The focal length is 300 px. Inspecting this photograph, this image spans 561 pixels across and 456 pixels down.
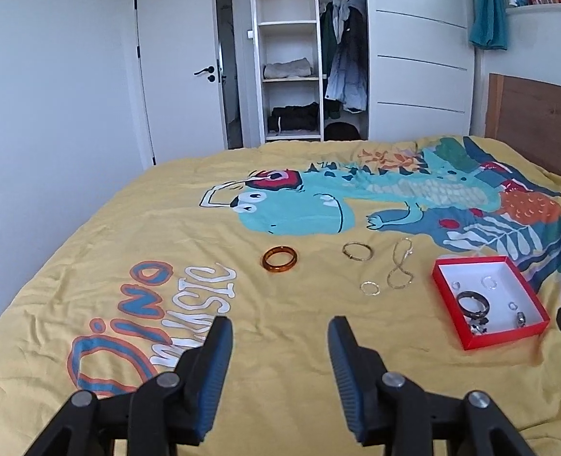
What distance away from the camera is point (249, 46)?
1.912 meters

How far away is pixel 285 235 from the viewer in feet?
2.394

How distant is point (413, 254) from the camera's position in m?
0.628

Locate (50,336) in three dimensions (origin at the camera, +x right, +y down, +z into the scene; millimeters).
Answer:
(-466, 209, 437)

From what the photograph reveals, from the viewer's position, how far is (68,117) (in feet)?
4.851

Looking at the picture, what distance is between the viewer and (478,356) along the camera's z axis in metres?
0.374

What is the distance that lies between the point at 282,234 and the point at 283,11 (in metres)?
1.925

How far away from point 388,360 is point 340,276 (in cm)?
22.3

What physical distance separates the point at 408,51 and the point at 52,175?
2.266m

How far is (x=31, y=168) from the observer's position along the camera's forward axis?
1215mm

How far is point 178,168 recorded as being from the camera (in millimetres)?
1303

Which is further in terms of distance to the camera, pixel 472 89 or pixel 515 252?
pixel 472 89

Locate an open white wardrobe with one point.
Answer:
(309, 41)

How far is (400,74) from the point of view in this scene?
1526 mm

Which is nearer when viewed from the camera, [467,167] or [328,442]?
[328,442]

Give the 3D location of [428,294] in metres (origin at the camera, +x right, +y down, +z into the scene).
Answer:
(0.288, 0.126, 0.516)

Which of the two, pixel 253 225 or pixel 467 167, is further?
pixel 467 167

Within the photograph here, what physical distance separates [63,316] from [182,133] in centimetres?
195.1

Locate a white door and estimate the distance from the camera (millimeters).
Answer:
(179, 56), 1846 millimeters

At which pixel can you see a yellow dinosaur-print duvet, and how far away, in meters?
(285, 356), 0.423 meters
